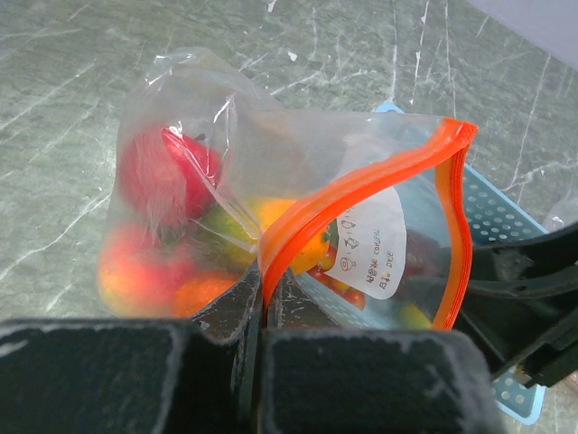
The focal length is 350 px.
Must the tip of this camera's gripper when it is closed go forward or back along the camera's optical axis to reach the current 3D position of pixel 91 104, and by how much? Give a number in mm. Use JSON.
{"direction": "forward", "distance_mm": 194}

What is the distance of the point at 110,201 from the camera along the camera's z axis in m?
0.331

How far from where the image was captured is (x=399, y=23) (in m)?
0.521

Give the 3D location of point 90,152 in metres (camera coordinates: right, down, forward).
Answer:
(-0.187, -0.064, 0.333)

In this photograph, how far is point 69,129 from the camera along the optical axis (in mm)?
331

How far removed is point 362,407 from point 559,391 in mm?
603

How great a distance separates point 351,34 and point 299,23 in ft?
0.257

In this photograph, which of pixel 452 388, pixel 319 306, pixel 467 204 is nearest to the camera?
pixel 452 388

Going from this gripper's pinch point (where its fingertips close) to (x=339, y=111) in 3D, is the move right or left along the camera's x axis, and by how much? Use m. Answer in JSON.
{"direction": "right", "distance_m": 0.063}

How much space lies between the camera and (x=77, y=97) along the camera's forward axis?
0.340 m

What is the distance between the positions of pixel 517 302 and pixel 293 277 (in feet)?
0.512

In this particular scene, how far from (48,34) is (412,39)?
1.529 ft

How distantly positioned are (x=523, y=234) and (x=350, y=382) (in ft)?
1.554

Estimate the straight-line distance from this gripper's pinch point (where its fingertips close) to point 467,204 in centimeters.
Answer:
34.2

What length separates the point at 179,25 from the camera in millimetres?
395

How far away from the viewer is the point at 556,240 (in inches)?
9.27

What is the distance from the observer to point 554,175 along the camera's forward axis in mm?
568

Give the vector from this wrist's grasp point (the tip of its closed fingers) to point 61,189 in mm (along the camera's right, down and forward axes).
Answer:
(-207, -46, 169)

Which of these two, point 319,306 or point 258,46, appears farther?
point 258,46

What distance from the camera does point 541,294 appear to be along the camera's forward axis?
18.8 centimetres

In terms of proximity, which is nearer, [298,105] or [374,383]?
[374,383]

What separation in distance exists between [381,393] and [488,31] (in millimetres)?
734

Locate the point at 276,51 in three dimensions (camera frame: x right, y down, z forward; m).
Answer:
(-0.014, -0.207, 0.433)

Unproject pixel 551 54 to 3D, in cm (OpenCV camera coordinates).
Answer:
(48.5, -30.3, 64.4)

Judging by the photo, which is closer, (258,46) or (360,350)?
(360,350)

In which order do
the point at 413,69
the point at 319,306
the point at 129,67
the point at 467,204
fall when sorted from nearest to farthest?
the point at 319,306
the point at 129,67
the point at 467,204
the point at 413,69

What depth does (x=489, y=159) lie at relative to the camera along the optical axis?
1.716ft
